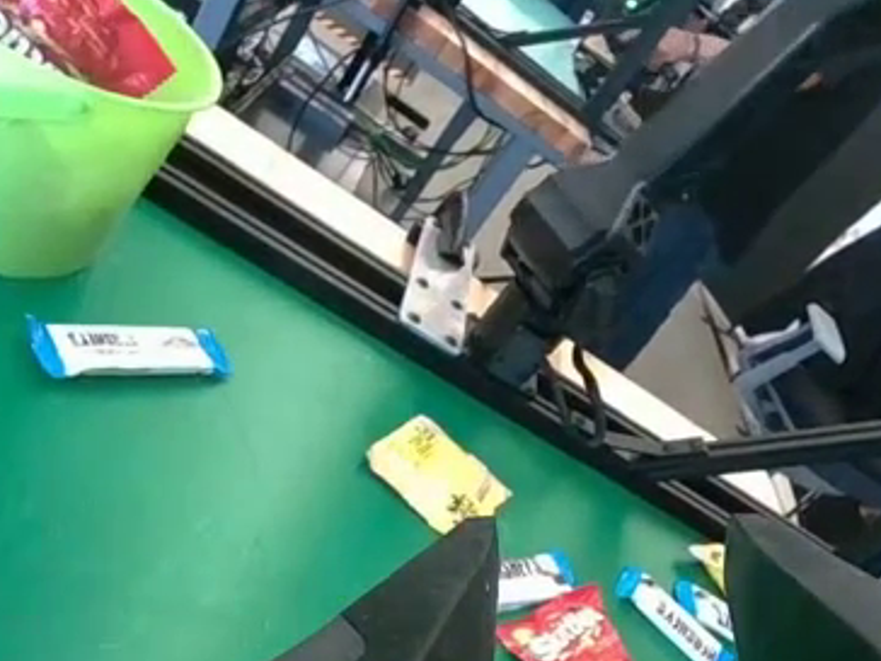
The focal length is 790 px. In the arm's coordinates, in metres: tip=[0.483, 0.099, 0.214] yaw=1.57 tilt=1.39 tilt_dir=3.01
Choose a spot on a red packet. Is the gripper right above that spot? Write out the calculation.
Red packet: pixel (56, 15)
Where the gripper would land: below the picture
Error right in the picture ≈ -0.210 m
Error up in the picture ≈ 0.303 m
Picture right, in the arm's axes = (cos(yaw), sin(yaw)) = (cos(1.57), sin(1.57)) = (0.001, 1.000)
Picture up, in the arm's axes = (-sin(yaw), cos(yaw)) = (-1.000, 0.001)
Move = error right × picture right + error up × picture up = -0.210 × (0.001, 1.000) + 0.303 × (-1.000, 0.001) = (-0.303, -0.210) m
New position = tip + move = (0.483, 0.099) + (-0.303, -0.210) = (0.180, -0.111) m
Distance to move = √((-0.303)² + (-0.210)²) = 0.369 m
Lined up (within 0.02 m)? 0.369 ≥ 0.02, so no
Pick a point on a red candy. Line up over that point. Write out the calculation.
Red candy: pixel (562, 640)
Where the gripper would land: below the picture
Error right in the picture ≈ 0.144 m
Error up in the picture ≈ 0.212 m
Picture right, in the arm's axes = (cos(yaw), sin(yaw)) = (cos(1.57), sin(1.57)) = (0.001, 1.000)
Picture up, in the arm's axes = (-sin(yaw), cos(yaw)) = (-1.000, 0.001)
Move = error right × picture right + error up × picture up = 0.144 × (0.001, 1.000) + 0.212 × (-1.000, 0.001) = (-0.212, 0.144) m
New position = tip + move = (0.483, 0.099) + (-0.212, 0.144) = (0.271, 0.243) m
Distance to move = √((-0.212)² + 0.144²) = 0.256 m
Lined up before moving (within 0.02 m)? 0.256 ≥ 0.02, so no
